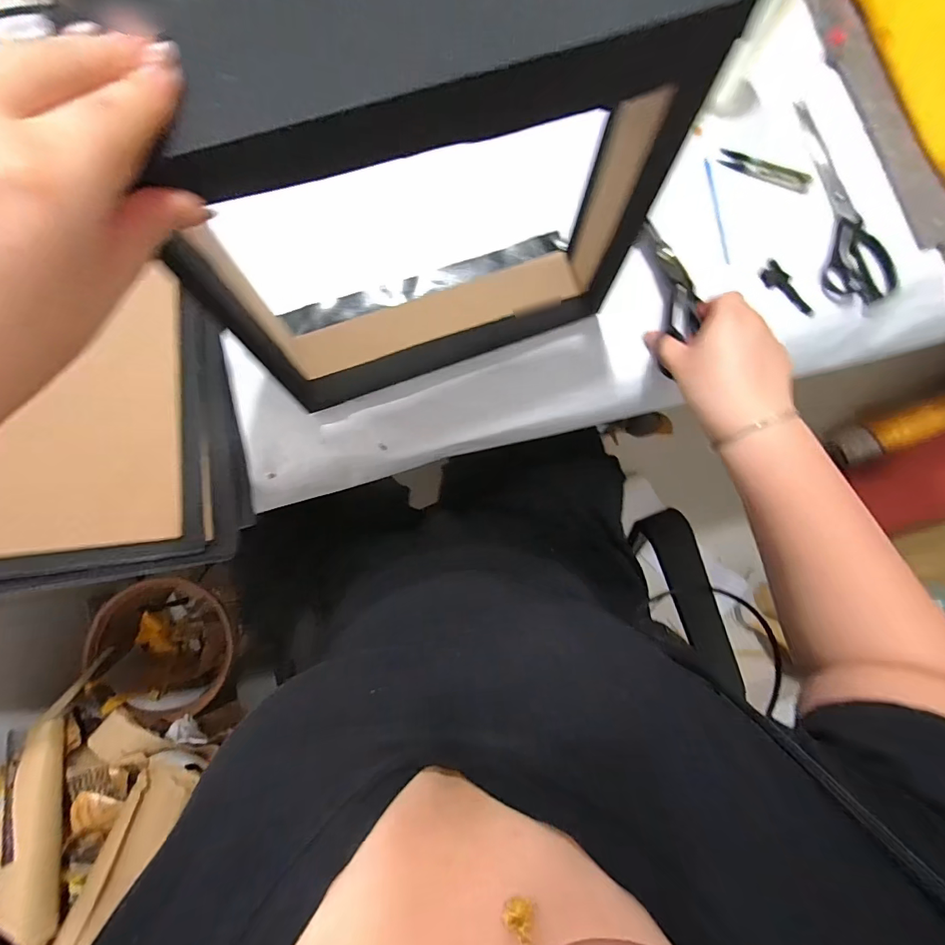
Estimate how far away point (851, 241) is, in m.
0.461
